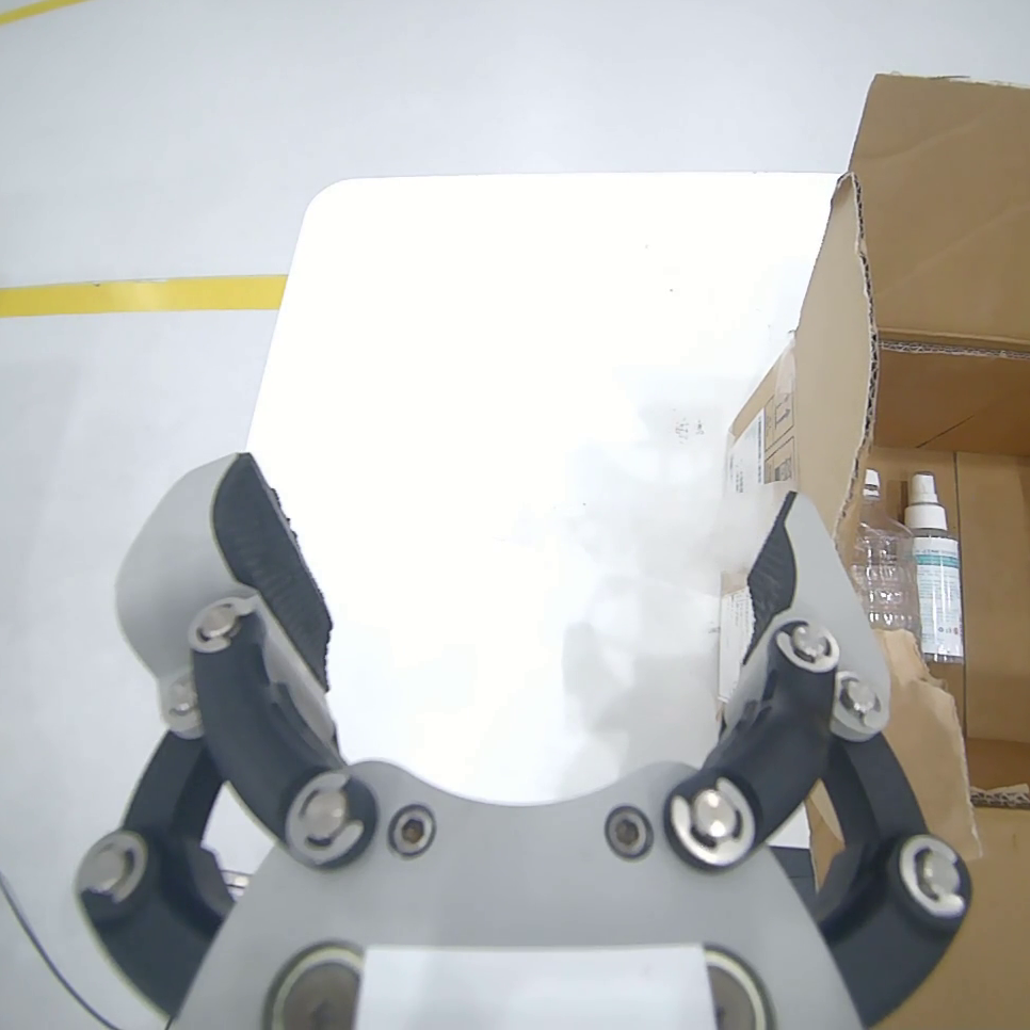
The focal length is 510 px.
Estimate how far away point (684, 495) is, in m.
0.428
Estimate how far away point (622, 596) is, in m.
0.410
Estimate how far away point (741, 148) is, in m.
1.249
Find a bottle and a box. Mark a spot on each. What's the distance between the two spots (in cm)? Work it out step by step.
Bottle: pixel (934, 547), depth ≈ 36.2 cm
Box: pixel (1015, 312), depth ≈ 26.0 cm
Gap in the image plane ≈ 14.6 cm
Depth gap = 36.2 - 26.0 = 10.2 cm
Distance = √(gap in the image plane² + depth gap²) = √(14.6² + 10.2²) = 17.8 cm
